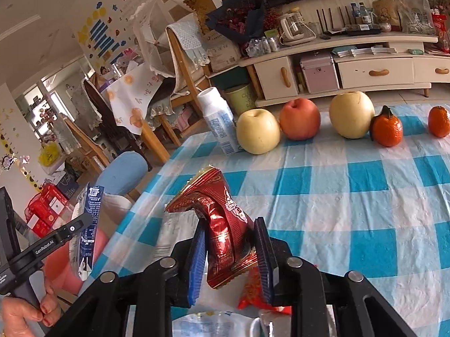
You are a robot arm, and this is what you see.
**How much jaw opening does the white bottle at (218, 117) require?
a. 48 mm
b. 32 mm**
a

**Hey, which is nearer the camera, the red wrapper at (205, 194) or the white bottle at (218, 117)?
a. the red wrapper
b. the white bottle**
a

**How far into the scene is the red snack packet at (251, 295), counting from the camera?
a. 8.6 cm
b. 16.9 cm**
b

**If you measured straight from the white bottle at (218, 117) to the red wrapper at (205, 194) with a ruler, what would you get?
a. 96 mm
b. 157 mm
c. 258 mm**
c

